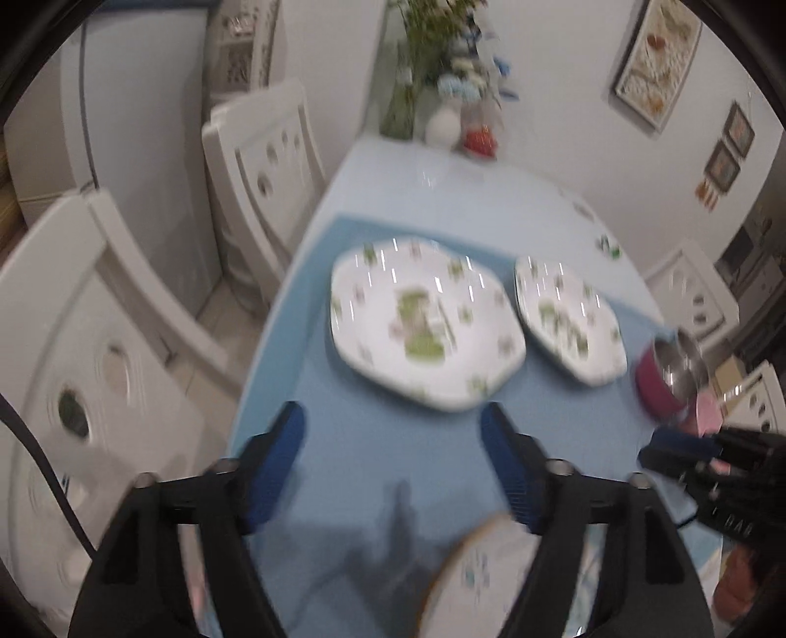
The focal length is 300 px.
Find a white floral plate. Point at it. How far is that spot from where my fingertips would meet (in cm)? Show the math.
Where the fingertips would meet: at (389, 405), depth ≈ 13.1 cm
White floral plate: at (421, 320), depth ≈ 29.7 cm
Ahead = object depth - fingertip depth = 29.7 - 13.1 = 16.6 cm
Right of the fingertips ≈ 3.1 cm
Down from the fingertips ≈ -4.1 cm
Total distance = sqrt(ahead^2 + right^2 + down^2) = sqrt(16.6^2 + 3.1^2 + (-4.1)^2) = 17.4 cm
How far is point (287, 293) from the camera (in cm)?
28.7
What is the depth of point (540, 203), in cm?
64.3
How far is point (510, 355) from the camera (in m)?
0.260
